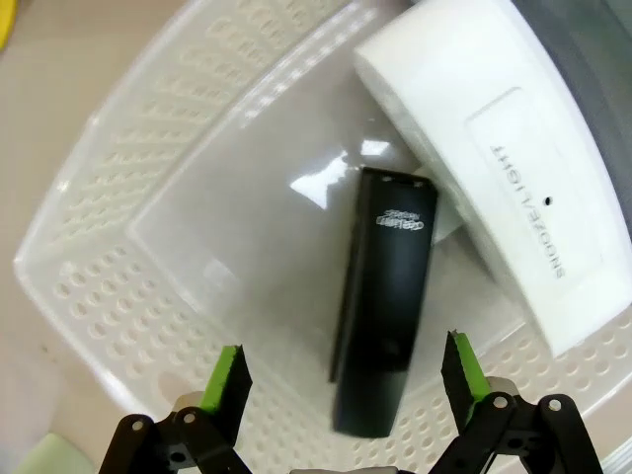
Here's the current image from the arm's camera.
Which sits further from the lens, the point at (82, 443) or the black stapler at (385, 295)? The point at (82, 443), I'd say.
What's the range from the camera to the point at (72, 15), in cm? About 14.3 cm from the camera.
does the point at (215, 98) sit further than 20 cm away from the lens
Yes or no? no
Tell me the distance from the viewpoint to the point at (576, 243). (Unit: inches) Estimated at 3.9 in.
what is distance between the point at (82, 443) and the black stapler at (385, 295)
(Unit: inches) My estimate is 13.2 in.
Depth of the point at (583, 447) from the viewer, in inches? Around 2.6 in.
